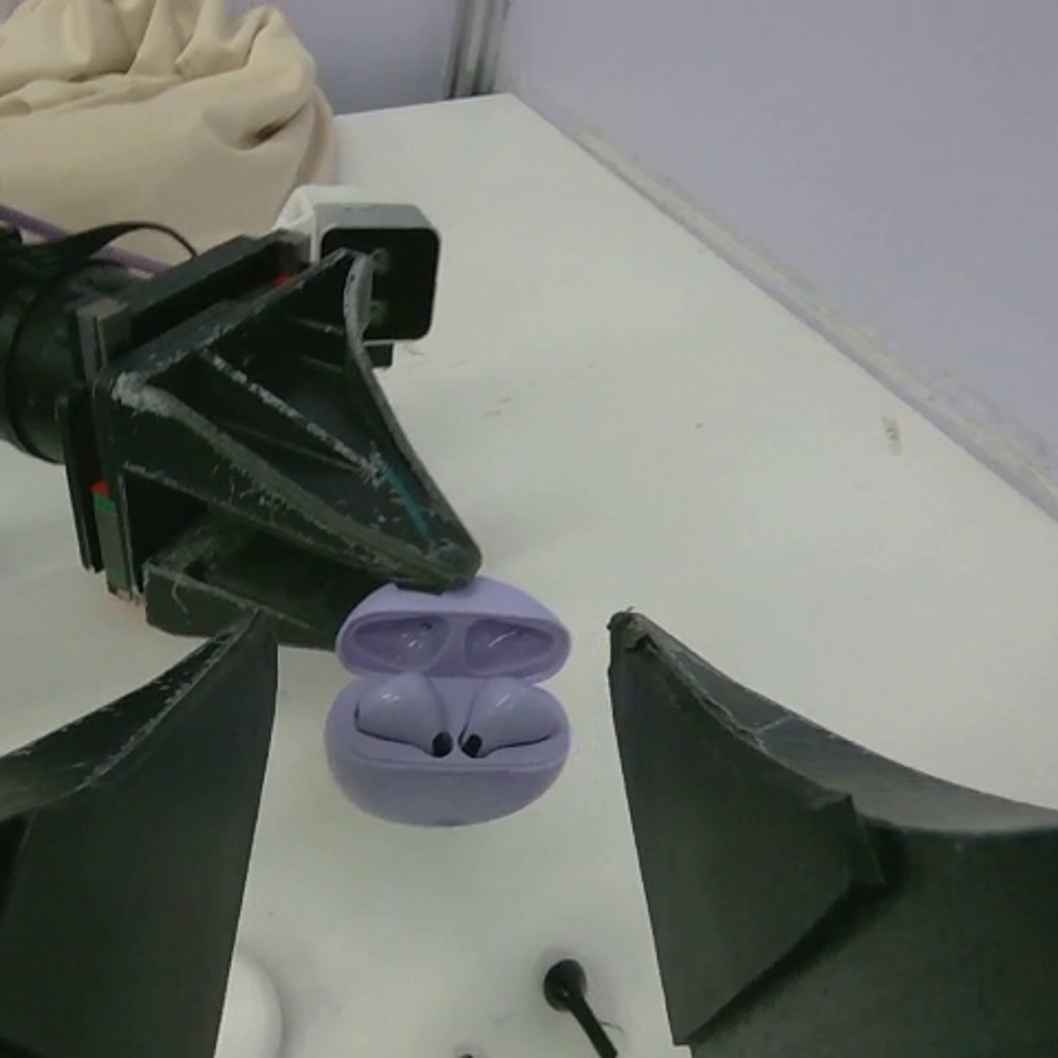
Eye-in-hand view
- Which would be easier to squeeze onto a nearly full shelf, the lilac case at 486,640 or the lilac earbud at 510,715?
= the lilac earbud
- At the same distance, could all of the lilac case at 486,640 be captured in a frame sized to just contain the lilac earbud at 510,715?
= no
